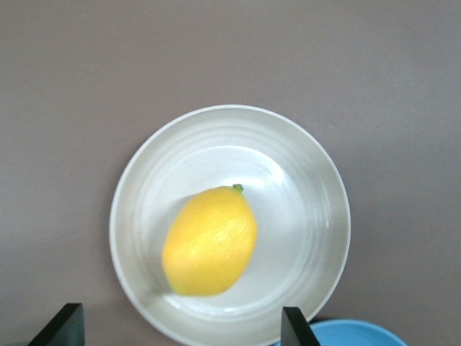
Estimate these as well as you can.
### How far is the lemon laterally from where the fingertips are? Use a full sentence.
The lateral offset of the lemon from the gripper fingertips is 1.4 cm to the right.

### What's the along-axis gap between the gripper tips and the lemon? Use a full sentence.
In the gripper's forward direction, the gap from the tips to the lemon measures 6.1 cm.

